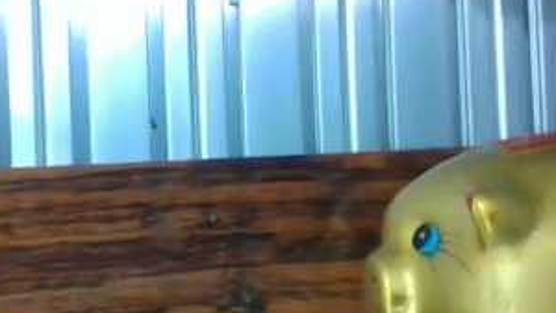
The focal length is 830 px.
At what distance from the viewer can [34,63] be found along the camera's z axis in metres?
0.420

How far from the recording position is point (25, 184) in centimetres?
41.1

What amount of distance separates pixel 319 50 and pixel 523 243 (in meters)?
0.161

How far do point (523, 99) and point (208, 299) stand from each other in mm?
198

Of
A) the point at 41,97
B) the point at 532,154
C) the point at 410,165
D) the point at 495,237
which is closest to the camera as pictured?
the point at 495,237

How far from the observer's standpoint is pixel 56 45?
423mm

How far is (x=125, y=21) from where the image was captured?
0.431m

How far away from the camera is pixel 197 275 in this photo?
1.384ft

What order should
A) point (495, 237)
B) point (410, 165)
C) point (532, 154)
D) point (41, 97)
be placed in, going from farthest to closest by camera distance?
point (410, 165) > point (41, 97) > point (532, 154) > point (495, 237)

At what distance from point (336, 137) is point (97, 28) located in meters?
0.136

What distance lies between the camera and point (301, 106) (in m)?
0.443

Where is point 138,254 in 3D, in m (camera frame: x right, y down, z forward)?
(-0.071, 0.050, 0.417)

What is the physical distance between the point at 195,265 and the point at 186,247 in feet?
0.035

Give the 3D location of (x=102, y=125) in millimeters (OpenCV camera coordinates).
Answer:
(-89, -16, 423)

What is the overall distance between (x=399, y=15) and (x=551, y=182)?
0.484 feet

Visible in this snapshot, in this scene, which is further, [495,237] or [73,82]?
[73,82]

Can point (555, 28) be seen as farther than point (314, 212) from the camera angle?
Yes

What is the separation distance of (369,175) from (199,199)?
9.0cm

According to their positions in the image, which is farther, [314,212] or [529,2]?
[529,2]

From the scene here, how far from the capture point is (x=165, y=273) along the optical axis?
16.50 inches

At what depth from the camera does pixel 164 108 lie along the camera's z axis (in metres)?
0.430

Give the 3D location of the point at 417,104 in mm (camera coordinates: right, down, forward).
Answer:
(73, -27, 454)

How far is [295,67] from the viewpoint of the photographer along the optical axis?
0.444m
